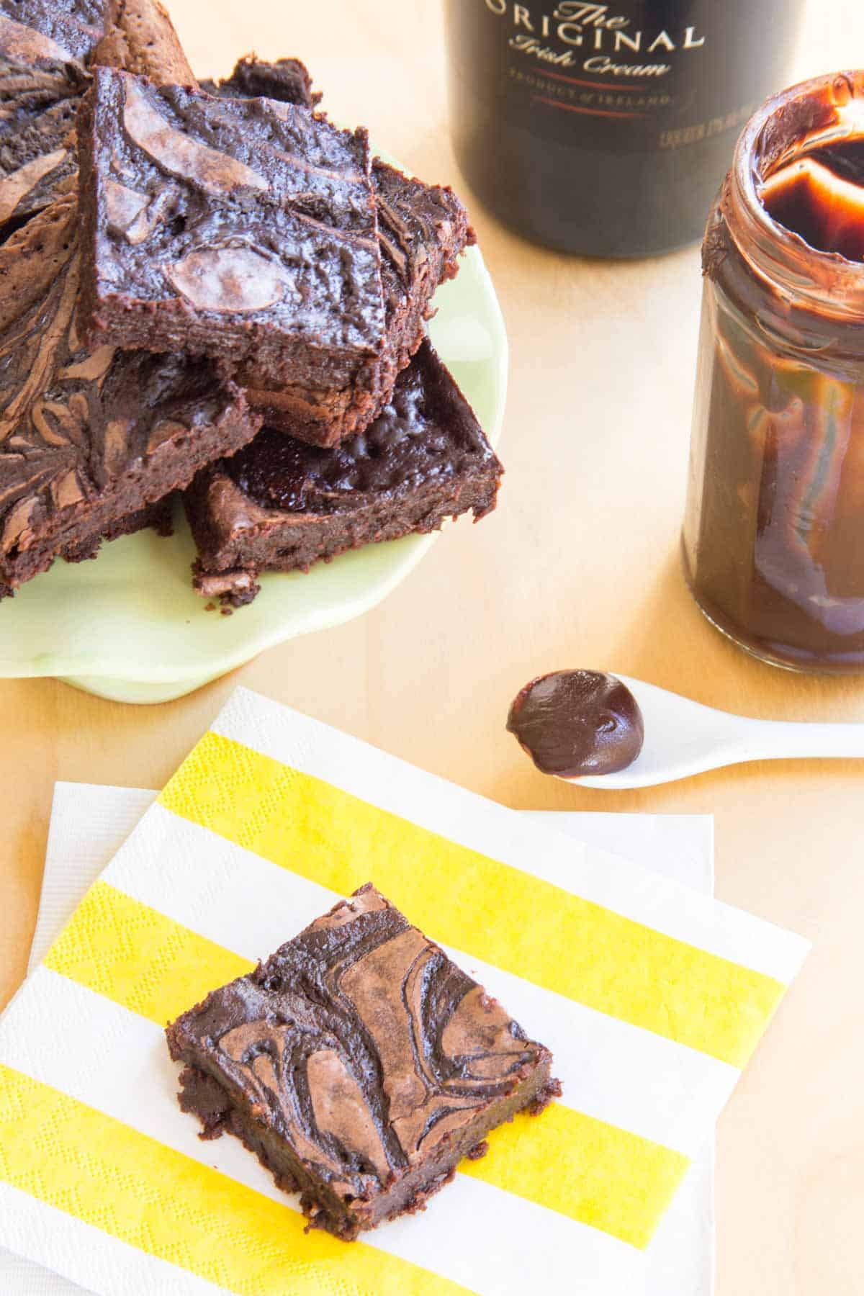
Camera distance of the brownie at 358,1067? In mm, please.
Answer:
480 mm.
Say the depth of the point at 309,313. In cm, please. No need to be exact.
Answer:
46 cm.
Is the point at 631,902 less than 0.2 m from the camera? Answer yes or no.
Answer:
No.
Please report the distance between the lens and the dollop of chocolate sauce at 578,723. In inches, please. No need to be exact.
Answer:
20 in.
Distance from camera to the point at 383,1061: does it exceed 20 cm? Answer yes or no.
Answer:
Yes.
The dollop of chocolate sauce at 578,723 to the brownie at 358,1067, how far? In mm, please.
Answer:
90 mm.
